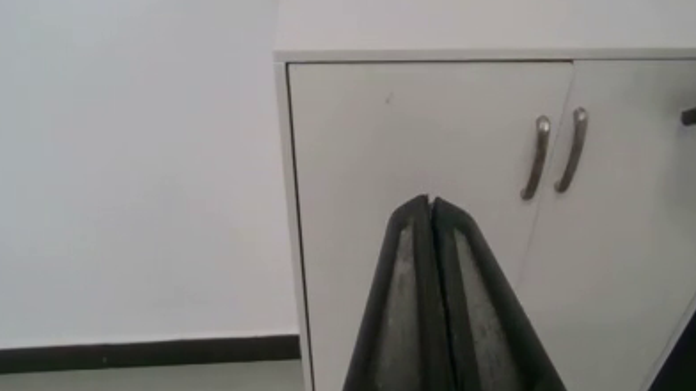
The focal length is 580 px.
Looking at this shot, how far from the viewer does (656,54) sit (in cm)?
52.7

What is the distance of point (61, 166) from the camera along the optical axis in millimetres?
913

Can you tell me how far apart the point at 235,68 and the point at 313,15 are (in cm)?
30.4

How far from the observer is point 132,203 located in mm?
962

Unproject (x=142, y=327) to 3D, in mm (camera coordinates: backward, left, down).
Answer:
(-1149, 403, 262)

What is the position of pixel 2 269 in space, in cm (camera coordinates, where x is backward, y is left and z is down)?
(-103.5, 60.0, 13.0)

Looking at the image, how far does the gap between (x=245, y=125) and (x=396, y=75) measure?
423 mm

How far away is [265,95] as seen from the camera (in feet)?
2.783

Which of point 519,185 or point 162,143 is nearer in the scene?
point 519,185

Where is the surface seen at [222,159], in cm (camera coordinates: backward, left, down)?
(-92.1, 19.3, -5.5)

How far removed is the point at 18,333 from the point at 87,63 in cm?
61.7

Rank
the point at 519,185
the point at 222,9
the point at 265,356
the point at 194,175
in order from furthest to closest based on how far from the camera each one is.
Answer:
the point at 265,356 → the point at 194,175 → the point at 222,9 → the point at 519,185

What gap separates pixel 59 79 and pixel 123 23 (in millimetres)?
128

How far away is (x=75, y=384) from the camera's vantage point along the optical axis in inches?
46.54

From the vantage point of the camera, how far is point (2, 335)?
3.733 ft

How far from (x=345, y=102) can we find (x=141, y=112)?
45.5 centimetres

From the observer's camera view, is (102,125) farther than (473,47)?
Yes

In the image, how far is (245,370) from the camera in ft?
3.953

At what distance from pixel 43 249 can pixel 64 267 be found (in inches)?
1.93

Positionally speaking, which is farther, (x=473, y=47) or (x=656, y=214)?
(x=656, y=214)

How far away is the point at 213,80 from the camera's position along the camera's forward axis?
2.763 feet

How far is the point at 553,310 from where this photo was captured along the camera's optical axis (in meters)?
0.742

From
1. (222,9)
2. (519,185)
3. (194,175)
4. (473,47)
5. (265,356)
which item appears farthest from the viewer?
(265,356)
